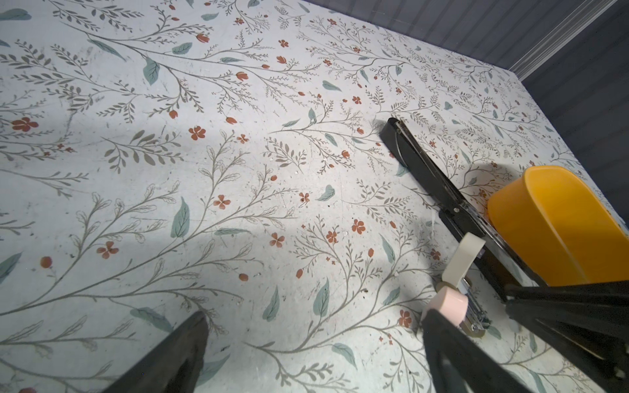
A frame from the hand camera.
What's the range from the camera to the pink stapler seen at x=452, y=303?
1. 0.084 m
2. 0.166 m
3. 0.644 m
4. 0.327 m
2.
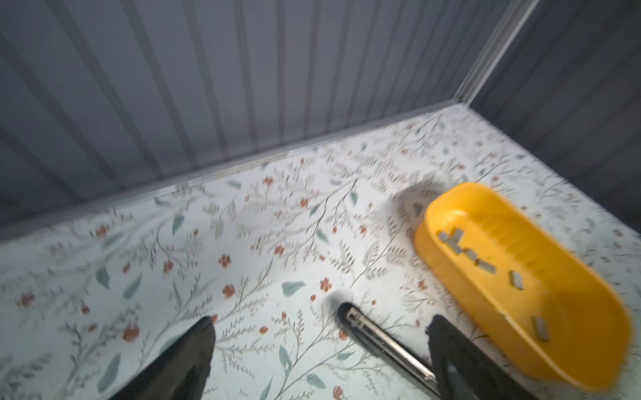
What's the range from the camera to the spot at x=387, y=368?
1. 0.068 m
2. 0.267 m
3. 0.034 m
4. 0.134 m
2.
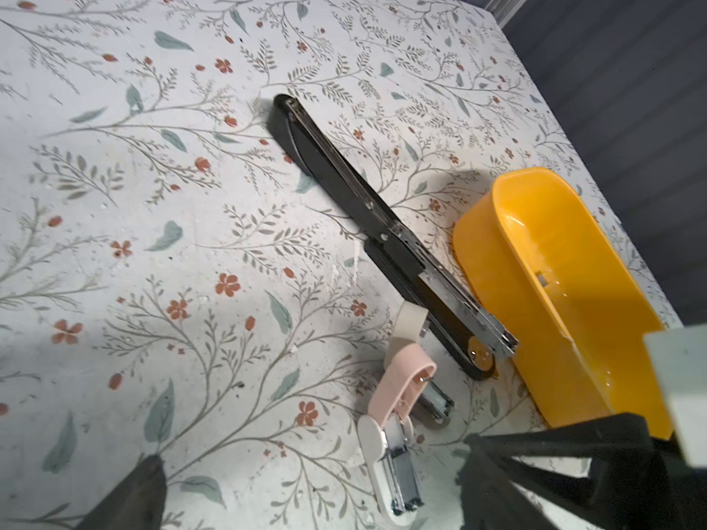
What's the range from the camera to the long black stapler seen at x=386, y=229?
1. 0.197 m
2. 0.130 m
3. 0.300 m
3.
